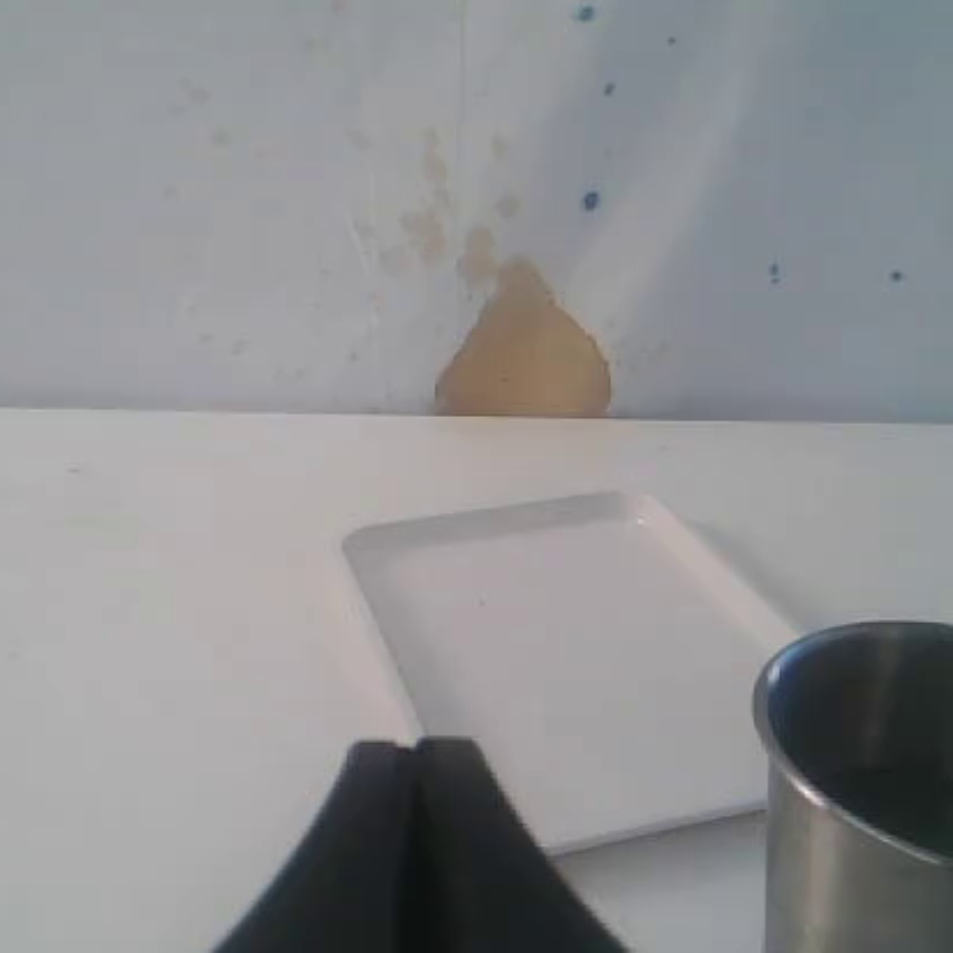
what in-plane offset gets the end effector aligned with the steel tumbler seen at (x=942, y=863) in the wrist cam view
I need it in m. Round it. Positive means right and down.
(0.10, 0.07)
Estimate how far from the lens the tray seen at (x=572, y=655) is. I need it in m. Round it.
0.51
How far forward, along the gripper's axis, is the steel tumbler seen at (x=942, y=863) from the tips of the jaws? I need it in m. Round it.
0.08
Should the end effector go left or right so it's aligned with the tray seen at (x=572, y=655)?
right
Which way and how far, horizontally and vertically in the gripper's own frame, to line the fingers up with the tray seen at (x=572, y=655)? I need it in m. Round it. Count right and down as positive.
(0.08, 0.17)
